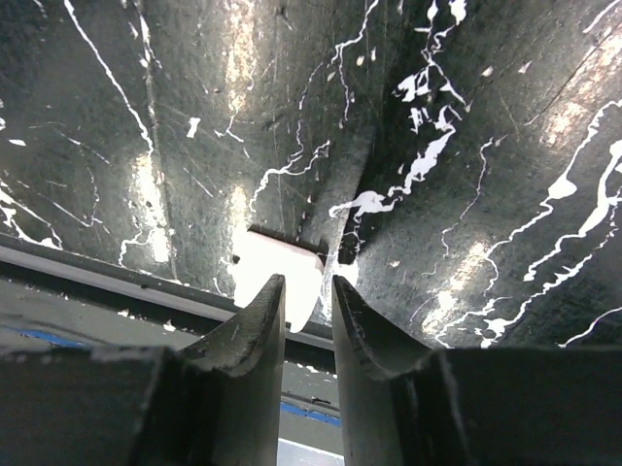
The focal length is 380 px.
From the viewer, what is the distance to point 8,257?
213mm

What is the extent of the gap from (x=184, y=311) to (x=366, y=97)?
6.34 inches

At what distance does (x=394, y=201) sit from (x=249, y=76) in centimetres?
5.9

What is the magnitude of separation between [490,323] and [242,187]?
0.115 m

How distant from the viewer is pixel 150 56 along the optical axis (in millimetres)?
110

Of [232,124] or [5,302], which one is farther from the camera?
[5,302]

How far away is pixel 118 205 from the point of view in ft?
0.516

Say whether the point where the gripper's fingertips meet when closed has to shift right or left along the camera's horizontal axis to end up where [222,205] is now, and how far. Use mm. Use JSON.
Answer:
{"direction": "left", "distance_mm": 34}

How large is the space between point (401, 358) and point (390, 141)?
0.066 meters

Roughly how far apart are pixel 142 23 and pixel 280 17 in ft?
0.131

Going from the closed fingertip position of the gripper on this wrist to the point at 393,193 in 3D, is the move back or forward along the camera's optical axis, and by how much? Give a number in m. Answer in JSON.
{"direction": "back", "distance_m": 0.025}

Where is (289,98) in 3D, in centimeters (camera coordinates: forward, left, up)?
(11.0, 0.7, 4.0)

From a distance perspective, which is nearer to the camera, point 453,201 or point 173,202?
point 453,201

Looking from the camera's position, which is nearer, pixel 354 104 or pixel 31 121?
pixel 354 104

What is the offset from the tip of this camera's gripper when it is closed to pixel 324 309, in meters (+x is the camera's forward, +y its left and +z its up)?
(0.028, -0.006, -0.014)

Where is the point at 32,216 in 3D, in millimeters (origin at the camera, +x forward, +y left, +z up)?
(176, 132, 9)

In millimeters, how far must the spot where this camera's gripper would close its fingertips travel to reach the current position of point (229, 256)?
40

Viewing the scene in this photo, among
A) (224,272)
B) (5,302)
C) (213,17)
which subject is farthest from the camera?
(5,302)

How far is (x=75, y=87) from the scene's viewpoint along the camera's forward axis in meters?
0.123

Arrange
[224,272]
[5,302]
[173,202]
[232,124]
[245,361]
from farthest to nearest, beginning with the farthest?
[5,302], [224,272], [173,202], [232,124], [245,361]

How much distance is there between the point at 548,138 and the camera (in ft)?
0.334

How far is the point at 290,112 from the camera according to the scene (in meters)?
0.113

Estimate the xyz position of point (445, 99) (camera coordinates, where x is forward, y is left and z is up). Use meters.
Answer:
(0.101, -0.035, 0.037)

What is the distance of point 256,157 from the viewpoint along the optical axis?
12.7 cm

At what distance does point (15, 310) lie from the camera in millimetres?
248

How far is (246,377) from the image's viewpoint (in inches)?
2.66

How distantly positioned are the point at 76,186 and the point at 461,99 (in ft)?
0.487
